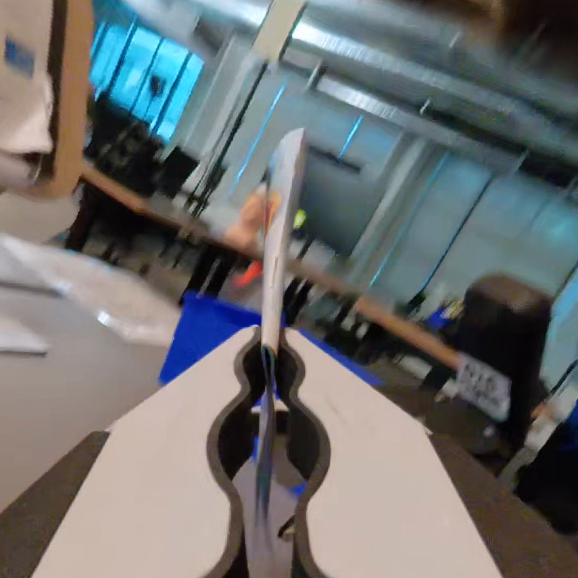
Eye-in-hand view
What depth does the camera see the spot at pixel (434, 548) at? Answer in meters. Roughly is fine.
Around 0.07 m.
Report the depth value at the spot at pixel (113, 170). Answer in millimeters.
Around 2685 mm.
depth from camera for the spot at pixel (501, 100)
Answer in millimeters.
Around 5268 mm.
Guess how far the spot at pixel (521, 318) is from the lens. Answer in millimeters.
Around 275 mm.
